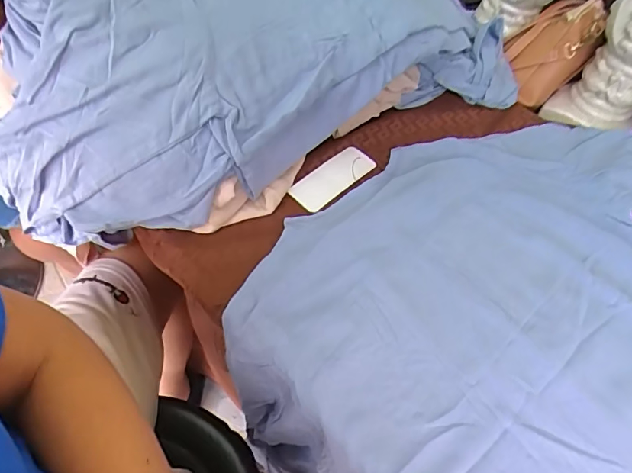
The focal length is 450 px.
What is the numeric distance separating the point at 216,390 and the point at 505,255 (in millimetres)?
757

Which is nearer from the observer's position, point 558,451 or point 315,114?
point 558,451

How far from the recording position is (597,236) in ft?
1.82

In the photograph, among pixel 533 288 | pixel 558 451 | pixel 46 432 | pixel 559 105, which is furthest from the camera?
pixel 559 105

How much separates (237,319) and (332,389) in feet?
0.38

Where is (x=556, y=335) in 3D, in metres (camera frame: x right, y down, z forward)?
(0.253, 0.104, 0.476)

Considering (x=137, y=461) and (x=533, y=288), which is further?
(x=533, y=288)

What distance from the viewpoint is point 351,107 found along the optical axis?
548mm

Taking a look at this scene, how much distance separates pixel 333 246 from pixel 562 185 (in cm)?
32.9

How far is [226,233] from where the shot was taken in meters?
0.52

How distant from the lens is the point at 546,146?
635 mm

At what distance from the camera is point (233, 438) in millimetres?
573

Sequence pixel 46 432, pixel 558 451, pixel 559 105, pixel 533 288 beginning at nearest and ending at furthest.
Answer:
pixel 46 432 < pixel 558 451 < pixel 533 288 < pixel 559 105

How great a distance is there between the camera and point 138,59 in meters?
0.45

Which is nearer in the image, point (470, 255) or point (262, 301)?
point (262, 301)

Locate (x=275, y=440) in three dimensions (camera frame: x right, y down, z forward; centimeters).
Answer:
(-4.7, 23.8, 52.6)

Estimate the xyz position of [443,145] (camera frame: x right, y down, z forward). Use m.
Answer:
(0.172, -0.123, 0.610)

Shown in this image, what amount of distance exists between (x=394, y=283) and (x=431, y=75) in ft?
1.09

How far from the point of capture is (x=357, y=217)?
1.728ft

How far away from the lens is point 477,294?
19.75 inches

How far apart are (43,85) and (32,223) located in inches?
5.90

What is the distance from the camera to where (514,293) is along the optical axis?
1.645ft

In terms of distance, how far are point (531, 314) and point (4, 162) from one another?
0.57m
